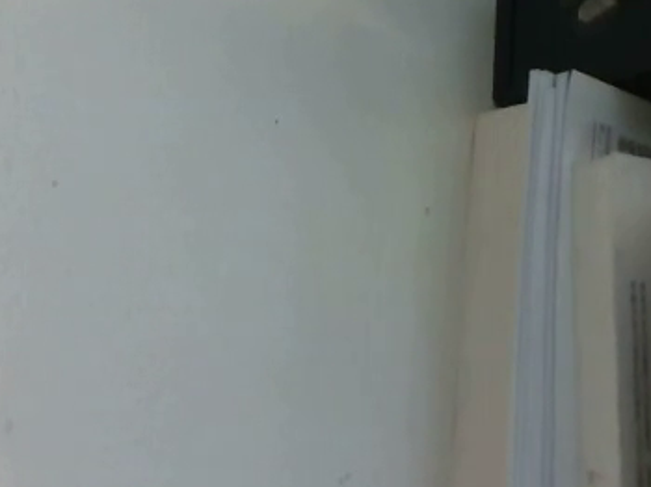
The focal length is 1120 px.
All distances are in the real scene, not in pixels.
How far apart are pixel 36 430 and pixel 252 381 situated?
6.0 cm

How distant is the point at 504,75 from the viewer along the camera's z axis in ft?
1.23

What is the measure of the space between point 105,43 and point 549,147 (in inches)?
5.16

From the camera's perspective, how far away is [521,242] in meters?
0.32

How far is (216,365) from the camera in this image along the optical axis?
0.956 ft

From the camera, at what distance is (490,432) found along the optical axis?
0.33 metres

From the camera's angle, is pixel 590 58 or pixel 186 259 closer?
pixel 186 259

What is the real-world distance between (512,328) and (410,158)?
61mm

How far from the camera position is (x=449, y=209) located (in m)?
0.35

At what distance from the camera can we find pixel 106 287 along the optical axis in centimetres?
27.4

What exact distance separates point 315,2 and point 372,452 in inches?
5.20

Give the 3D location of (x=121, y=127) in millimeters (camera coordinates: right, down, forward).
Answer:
(-51, -29, 282)

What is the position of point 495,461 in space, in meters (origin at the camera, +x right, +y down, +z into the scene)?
(0.049, 0.063, 0.324)

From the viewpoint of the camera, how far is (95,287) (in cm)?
27.2

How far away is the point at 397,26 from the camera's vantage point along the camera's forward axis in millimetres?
351

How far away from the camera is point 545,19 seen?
373mm

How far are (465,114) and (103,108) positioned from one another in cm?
13.3

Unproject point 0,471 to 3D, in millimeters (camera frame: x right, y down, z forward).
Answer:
(-71, 50, 253)

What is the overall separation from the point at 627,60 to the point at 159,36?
14.6 centimetres

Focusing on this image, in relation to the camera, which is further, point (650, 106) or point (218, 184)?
point (650, 106)

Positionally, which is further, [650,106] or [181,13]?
[650,106]
